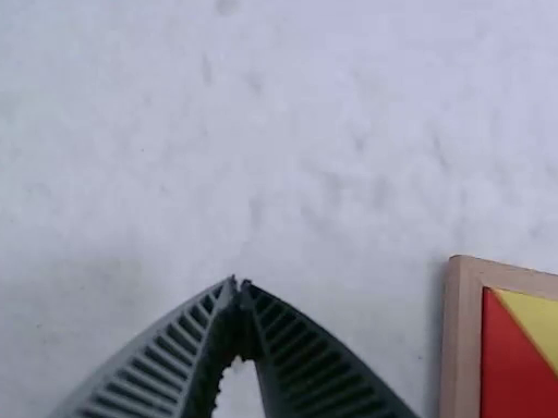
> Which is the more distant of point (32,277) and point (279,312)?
point (32,277)
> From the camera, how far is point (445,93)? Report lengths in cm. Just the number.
18.4
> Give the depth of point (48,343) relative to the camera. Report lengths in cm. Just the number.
13.5
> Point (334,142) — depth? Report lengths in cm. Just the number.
17.0
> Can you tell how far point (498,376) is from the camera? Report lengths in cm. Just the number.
15.4
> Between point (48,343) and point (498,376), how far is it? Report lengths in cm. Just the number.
13.1
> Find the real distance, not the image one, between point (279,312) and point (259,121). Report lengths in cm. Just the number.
7.3
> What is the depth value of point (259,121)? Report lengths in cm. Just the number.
16.5
